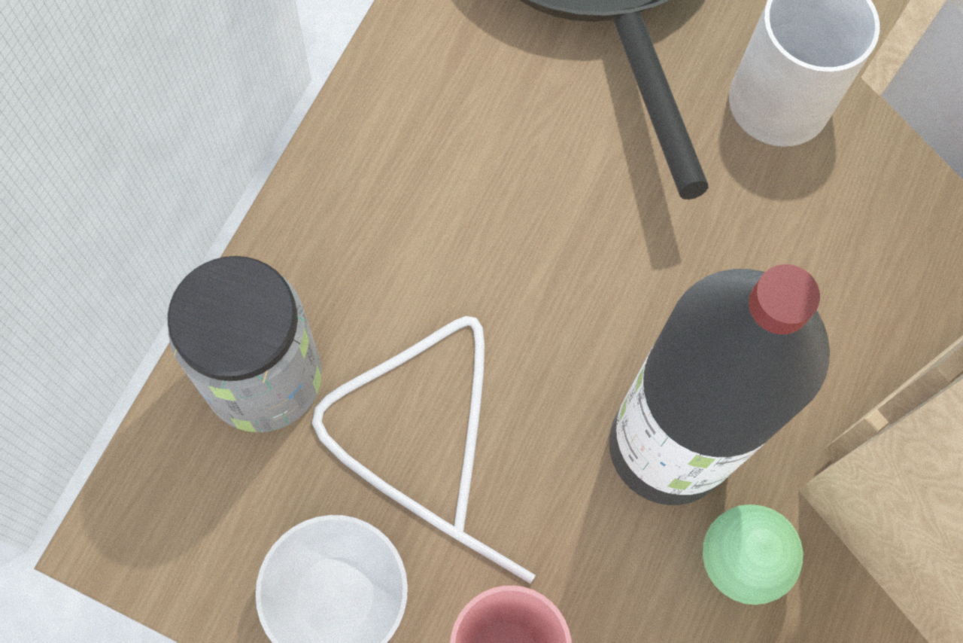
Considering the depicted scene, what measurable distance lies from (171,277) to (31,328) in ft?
1.078

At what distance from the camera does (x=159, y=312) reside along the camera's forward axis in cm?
163.3

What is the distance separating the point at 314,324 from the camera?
0.871 metres

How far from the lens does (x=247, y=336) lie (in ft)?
2.373

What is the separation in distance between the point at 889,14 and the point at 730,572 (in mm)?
498

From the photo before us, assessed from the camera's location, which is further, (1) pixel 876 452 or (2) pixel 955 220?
(2) pixel 955 220

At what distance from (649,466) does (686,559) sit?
0.326 feet

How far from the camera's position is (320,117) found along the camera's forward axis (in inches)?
36.53

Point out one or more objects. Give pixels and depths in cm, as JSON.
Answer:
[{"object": "bottle", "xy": [720, 382], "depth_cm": 60.3}, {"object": "bowl", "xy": [332, 584], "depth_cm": 80.6}]

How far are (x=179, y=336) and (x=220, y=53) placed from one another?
819 millimetres

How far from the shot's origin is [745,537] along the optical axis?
0.766 meters

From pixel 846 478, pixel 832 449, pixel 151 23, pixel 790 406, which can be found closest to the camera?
pixel 790 406

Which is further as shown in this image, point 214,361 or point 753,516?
point 753,516

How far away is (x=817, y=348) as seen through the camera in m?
0.604

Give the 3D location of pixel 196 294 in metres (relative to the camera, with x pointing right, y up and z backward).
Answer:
(-0.177, 0.017, -0.732)

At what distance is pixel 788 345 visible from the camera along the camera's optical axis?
57.8 centimetres

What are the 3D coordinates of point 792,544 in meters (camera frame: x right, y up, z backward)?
(0.203, -0.146, -0.770)

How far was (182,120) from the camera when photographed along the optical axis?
1.436 meters
